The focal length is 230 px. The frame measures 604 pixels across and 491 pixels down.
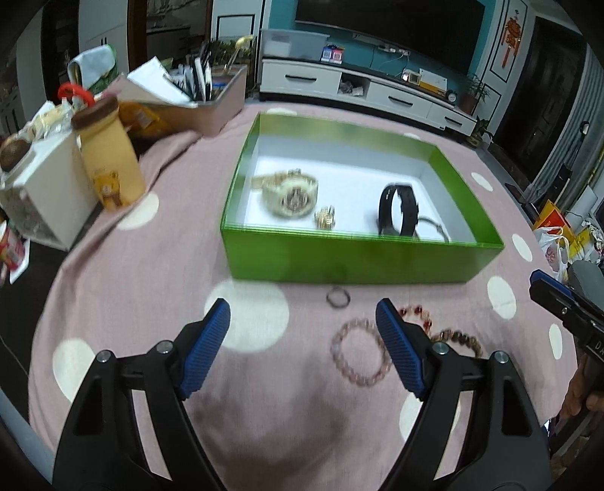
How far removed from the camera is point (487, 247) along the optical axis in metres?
0.172

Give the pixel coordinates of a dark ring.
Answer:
(338, 298)

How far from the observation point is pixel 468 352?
176mm

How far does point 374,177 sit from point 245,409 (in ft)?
1.084

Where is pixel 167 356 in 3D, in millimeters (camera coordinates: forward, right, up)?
(63, -47, -41)

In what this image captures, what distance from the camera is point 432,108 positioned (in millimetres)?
1548

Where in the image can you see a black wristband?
(398,211)

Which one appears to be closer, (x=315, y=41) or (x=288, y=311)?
(x=288, y=311)

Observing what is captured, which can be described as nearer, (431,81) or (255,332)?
(255,332)

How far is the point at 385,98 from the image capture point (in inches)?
60.64

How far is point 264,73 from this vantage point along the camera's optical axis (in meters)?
1.394

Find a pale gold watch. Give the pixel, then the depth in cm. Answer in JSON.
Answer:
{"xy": [288, 194], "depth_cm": 23.0}

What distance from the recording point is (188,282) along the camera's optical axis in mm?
191

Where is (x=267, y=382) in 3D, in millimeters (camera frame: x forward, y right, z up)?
(150, -26, -108)

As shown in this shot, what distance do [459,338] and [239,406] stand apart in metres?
0.213

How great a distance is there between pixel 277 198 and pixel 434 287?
0.643 feet

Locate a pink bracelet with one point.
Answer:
(359,351)

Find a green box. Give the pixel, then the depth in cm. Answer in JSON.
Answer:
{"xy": [362, 260], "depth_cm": 17.7}

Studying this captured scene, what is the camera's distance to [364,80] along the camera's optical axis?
1.498m

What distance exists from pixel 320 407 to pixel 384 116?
206.5 cm

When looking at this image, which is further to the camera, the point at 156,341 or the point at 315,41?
the point at 315,41

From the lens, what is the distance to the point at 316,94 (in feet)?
5.059
